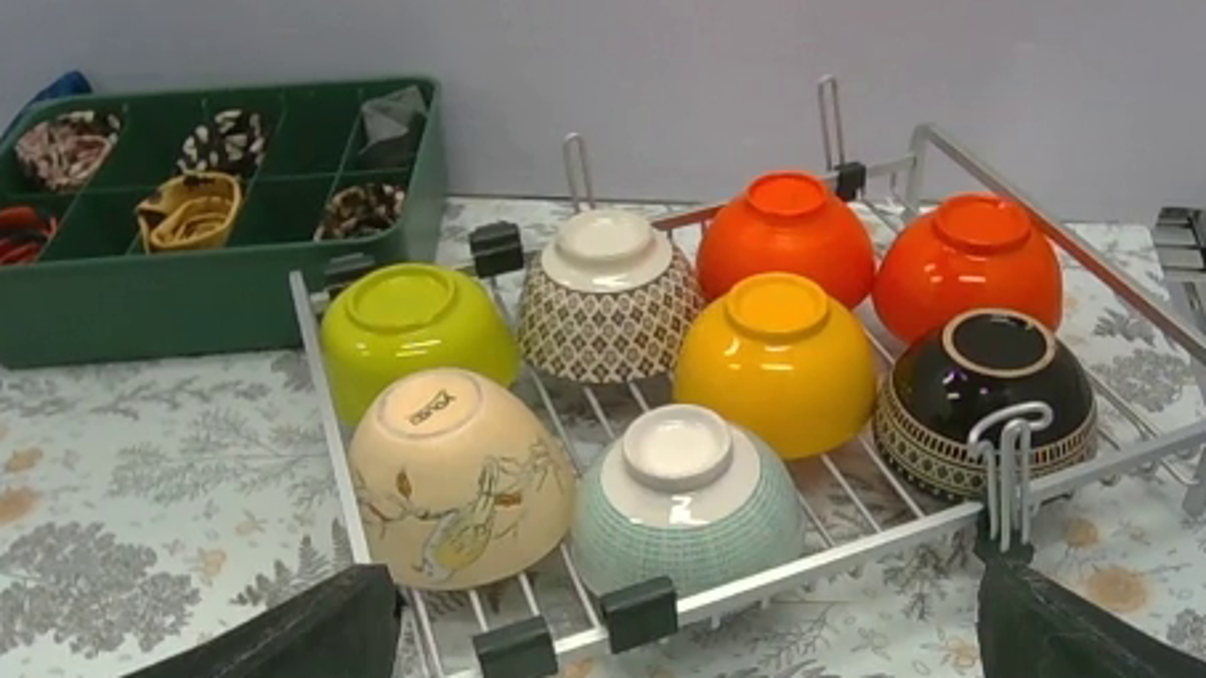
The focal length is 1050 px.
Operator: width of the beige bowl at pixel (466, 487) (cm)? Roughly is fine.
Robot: About 9 centimetres across.
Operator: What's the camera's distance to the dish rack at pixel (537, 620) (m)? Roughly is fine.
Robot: Its depth is about 0.41 metres.
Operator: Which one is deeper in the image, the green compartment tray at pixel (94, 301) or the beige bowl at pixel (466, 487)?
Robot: The green compartment tray lies farther out.
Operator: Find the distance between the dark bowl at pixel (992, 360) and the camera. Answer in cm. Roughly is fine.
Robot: I'd say 49 centimetres.
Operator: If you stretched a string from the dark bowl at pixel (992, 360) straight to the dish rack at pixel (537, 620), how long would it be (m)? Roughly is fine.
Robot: About 0.24 metres, straight-line.
